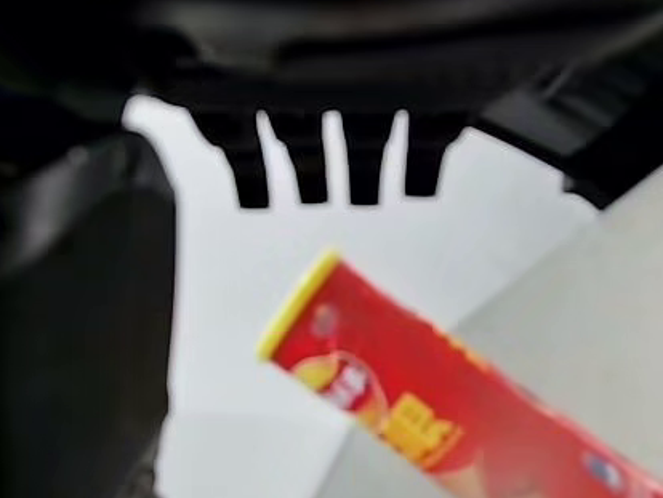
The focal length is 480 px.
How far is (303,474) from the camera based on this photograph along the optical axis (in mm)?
810

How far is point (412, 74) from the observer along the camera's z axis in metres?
0.07

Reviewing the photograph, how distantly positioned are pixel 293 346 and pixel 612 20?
20.3cm

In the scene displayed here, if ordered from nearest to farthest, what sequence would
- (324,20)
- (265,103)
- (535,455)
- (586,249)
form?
(324,20), (265,103), (535,455), (586,249)

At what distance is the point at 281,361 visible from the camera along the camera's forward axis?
9.54 inches

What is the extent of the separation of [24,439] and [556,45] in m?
0.09

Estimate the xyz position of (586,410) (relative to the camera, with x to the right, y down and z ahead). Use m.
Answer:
(0.177, 0.112, 0.334)

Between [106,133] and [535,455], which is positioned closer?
[106,133]

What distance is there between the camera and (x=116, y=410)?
0.09 meters

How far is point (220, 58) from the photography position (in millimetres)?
63

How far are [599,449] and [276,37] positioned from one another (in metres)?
0.24

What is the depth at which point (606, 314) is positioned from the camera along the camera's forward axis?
15.50 inches

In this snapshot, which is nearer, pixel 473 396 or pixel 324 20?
pixel 324 20

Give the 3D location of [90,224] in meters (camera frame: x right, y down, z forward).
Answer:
(-0.036, -0.004, 0.074)

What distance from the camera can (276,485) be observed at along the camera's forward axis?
793 mm

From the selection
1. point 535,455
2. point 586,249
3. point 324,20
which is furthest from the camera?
point 586,249

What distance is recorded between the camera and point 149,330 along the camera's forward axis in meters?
0.09

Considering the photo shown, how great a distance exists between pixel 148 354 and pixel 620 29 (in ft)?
0.30

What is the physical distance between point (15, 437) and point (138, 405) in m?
0.02

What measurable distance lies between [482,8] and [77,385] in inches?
3.17

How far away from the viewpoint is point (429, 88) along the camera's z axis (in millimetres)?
71

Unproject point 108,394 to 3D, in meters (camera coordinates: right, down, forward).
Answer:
(-0.038, 0.025, 0.087)

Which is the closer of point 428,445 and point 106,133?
point 106,133
